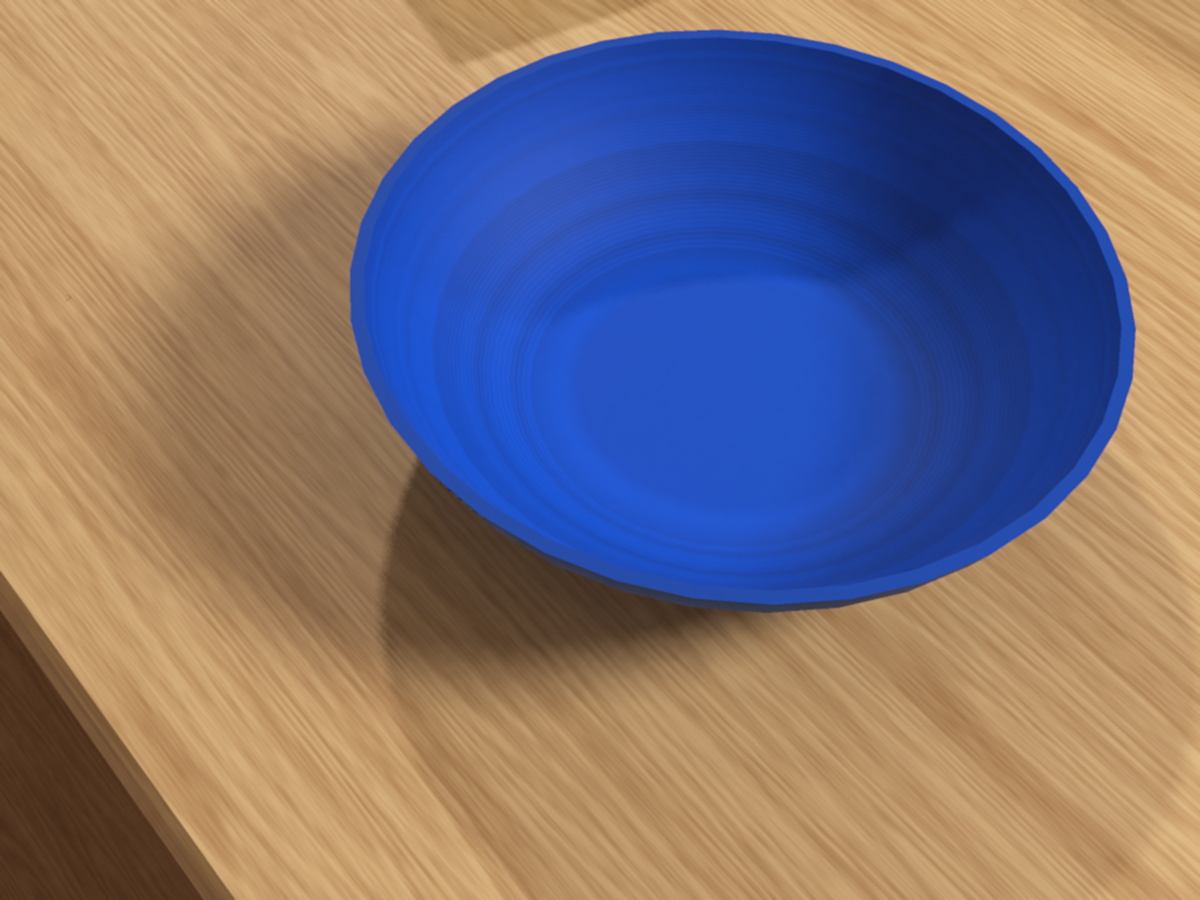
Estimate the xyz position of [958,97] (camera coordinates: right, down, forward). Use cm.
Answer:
(8.5, -8.4, 38.6)

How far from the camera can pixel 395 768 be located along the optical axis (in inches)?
12.57

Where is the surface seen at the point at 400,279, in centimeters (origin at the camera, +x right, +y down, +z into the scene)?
(-4.4, -3.8, 36.0)

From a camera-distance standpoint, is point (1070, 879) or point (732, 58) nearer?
point (1070, 879)

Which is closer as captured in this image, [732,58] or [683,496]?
[683,496]

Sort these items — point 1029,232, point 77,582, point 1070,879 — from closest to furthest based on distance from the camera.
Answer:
point 1070,879
point 77,582
point 1029,232

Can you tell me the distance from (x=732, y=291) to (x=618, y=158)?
1.72 inches

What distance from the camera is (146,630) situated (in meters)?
0.34

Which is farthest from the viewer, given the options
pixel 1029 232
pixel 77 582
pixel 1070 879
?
pixel 1029 232

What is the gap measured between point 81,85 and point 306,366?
0.401 ft

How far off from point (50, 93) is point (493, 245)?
5.61 inches

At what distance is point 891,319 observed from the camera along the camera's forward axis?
39.1 cm

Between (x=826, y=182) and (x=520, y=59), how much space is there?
10.3 centimetres

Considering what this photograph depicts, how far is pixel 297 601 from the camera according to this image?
0.34m

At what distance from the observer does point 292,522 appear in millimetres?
355

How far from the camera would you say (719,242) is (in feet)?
1.33

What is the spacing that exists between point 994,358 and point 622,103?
0.360ft

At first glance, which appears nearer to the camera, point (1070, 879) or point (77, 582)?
point (1070, 879)

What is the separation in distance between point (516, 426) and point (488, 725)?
0.234 ft

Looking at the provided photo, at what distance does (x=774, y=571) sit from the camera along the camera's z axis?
338 mm

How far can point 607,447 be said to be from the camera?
1.198 feet

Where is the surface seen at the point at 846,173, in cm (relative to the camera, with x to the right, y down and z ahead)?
(6.1, -6.8, 40.2)

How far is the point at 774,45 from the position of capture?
15.65 inches
